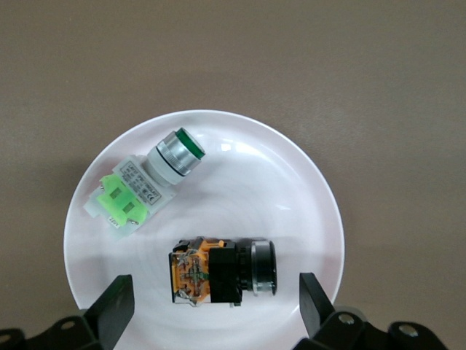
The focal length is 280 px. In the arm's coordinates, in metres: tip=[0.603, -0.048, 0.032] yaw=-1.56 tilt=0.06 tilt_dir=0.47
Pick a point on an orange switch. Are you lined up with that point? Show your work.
Orange switch: at (222, 271)
Where the gripper would land: (217, 271)
Error right in the picture ~ 0.003 m
Error up in the picture ~ 0.000 m
Picture right, in the arm's axes = (cos(yaw), sin(yaw)) = (cos(-1.56), sin(-1.56)) = (0.011, -1.000)
Picture up, in the arm's axes = (-sin(yaw), cos(yaw)) = (1.000, 0.011)
Move = error right * picture right + error up * picture up = 0.003 * (0.011, -1.000) + 0.000 * (1.000, 0.011) = (0.000, -0.003) m
Goal = tip + move = (0.603, -0.048) + (0.000, -0.003) = (0.603, -0.051) m
Length of the move = sqrt(0.000**2 + (-0.003)**2) = 0.003 m
Lined up (within 0.02 m)? 0.003 < 0.02, so yes
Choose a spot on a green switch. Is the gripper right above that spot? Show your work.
Green switch: at (142, 186)
Where the gripper would land: (217, 271)
Error right in the picture ~ -0.044 m
Error up in the picture ~ 0.053 m
Picture right, in the arm's axes = (cos(yaw), sin(yaw)) = (cos(-1.56), sin(-1.56)) = (0.011, -1.000)
Picture up, in the arm's axes = (-sin(yaw), cos(yaw)) = (1.000, 0.011)
Move = error right * picture right + error up * picture up = -0.044 * (0.011, -1.000) + 0.053 * (1.000, 0.011) = (0.053, 0.045) m
Goal = tip + move = (0.603, -0.048) + (0.053, 0.045) = (0.656, -0.003) m
Length of the move = sqrt(0.053**2 + 0.045**2) = 0.070 m
Lined up (within 0.02 m)? 0.070 >= 0.02, so no
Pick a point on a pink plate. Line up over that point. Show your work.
Pink plate: at (306, 197)
Where the gripper would land: (217, 271)
Error right in the picture ~ 0.059 m
Error up in the picture ~ 0.042 m
Picture right, in the arm's axes = (cos(yaw), sin(yaw)) = (cos(-1.56), sin(-1.56)) = (0.011, -1.000)
Picture up, in the arm's axes = (-sin(yaw), cos(yaw)) = (1.000, 0.011)
Move = error right * picture right + error up * picture up = 0.059 * (0.011, -1.000) + 0.042 * (1.000, 0.011) = (0.043, -0.059) m
Goal = tip + move = (0.603, -0.048) + (0.043, -0.059) = (0.646, -0.107) m
Length of the move = sqrt(0.043**2 + (-0.059)**2) = 0.073 m
Lined up to begin with (within 0.02 m)? 0.073 >= 0.02, so no
